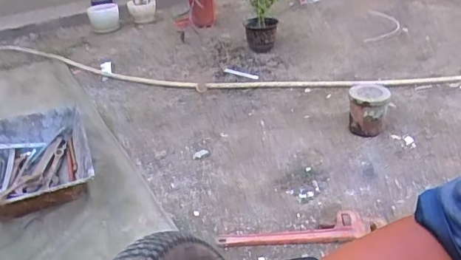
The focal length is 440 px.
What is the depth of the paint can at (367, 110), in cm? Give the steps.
Opposite edges: (369, 83), (369, 137)
Actual span across the line of sight ≈ 16.7 cm
Span in pixels = 137 − 83 = 54 px
Depth = focal length × actual span / span in pixels = 440 × 16.7 / 54 = 136.1 cm
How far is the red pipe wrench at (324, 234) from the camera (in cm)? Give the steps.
Opposite edges: (216, 239), (386, 223)
Actual span across the line of sight ≈ 40.1 cm
Span in pixels = √((386 − 216)² + (239 − 223)²) = 171 px
Depth = focal length × actual span / span in pixels = 440 × 40.1 / 171 = 103.2 cm
